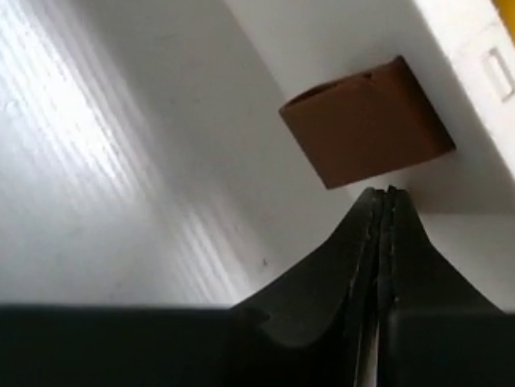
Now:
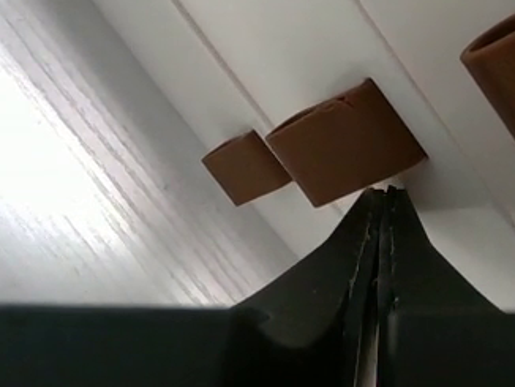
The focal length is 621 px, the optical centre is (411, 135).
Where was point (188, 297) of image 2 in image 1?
hidden
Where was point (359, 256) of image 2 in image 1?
on the gripper
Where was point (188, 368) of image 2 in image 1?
on the gripper
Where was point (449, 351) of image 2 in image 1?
on the gripper
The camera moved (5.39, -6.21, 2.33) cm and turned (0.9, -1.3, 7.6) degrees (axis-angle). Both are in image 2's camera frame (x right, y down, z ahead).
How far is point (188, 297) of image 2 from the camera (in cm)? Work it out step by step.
Match in image 1: hidden, so can't triangulate
Depth ≈ 22.7 cm
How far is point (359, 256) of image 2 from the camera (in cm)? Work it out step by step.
Match in image 1: it moves with the camera, so can't triangulate
Depth ≈ 10.1 cm
